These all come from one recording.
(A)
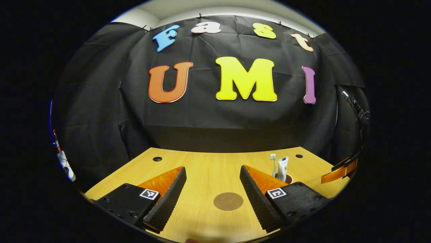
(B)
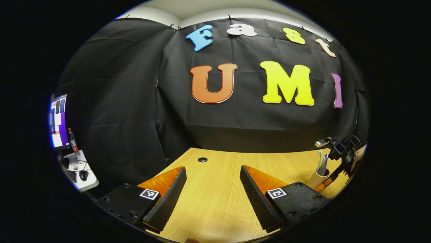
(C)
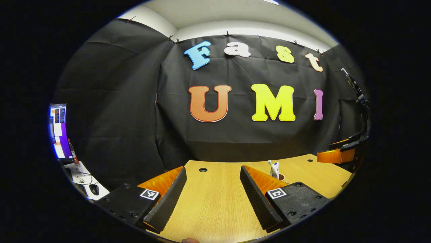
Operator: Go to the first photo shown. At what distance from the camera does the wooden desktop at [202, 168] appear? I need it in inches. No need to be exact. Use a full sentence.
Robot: The wooden desktop at [202, 168] has a depth from the camera of 18 inches.
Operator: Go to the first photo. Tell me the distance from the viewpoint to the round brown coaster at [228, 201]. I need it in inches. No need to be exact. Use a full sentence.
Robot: The camera depth at the round brown coaster at [228, 201] is 10 inches.
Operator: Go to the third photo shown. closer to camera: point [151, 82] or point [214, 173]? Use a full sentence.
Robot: Of point [151, 82] and point [214, 173], the camera is closer to point [214, 173].
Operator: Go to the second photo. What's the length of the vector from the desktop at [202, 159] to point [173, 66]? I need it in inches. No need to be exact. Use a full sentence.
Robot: distance from the desktop at [202, 159] to point [173, 66] is roughly 29 inches
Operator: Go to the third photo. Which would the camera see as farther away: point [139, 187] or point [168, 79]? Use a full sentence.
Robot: Of point [139, 187] and point [168, 79], the one with the larger depth is point [168, 79].
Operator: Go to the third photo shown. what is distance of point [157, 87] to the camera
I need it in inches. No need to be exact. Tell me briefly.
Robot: The camera depth at point [157, 87] is 29 inches.
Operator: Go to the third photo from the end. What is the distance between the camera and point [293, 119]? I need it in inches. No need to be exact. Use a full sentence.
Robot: The estimated depth of point [293, 119] from the camera is 22 inches.
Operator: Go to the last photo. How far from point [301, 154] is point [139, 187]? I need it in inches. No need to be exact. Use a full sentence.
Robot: The real-world distance between point [139, 187] and point [301, 154] is approximately 42 inches.
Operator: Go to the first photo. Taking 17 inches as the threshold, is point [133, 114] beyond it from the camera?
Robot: yes
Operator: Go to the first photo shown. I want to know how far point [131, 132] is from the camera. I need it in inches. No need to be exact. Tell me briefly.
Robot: Point [131, 132] lies at roughly 24 inches from the camera.
